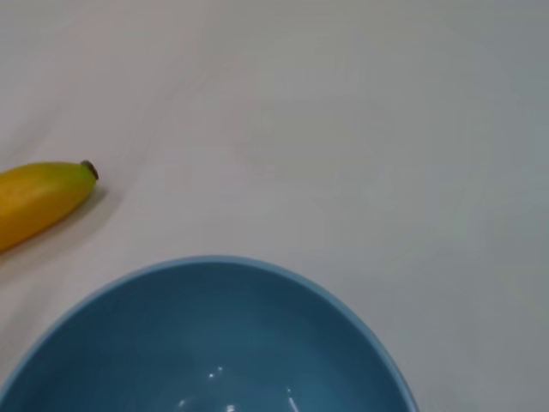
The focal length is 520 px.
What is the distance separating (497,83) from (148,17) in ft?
0.871

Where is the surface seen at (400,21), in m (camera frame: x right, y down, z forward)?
(0.084, -0.130, 0.368)

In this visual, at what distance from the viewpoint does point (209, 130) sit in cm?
33.8

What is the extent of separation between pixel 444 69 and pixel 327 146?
0.095 meters

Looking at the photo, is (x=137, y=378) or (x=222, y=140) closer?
(x=137, y=378)

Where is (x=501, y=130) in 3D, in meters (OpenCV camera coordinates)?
(0.128, -0.045, 0.303)

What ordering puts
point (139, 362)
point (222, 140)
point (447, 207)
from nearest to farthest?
point (139, 362)
point (447, 207)
point (222, 140)

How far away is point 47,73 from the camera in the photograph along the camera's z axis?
0.394 m

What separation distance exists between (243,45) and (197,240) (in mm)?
163

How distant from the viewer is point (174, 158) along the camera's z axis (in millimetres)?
329

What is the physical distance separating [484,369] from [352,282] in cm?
7.1

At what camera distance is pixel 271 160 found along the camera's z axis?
316 millimetres

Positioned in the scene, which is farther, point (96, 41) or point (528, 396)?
point (96, 41)

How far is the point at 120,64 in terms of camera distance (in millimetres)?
388

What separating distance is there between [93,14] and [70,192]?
203 millimetres

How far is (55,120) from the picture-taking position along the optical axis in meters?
0.364

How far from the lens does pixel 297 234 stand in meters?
0.284

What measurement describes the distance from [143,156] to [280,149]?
0.089 metres

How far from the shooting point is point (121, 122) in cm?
35.4

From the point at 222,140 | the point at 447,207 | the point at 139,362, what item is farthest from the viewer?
the point at 222,140

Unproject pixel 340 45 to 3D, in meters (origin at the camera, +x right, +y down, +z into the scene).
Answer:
(0.042, -0.113, 0.365)

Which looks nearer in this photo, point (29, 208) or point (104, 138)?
point (29, 208)

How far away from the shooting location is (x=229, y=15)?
40.1 centimetres
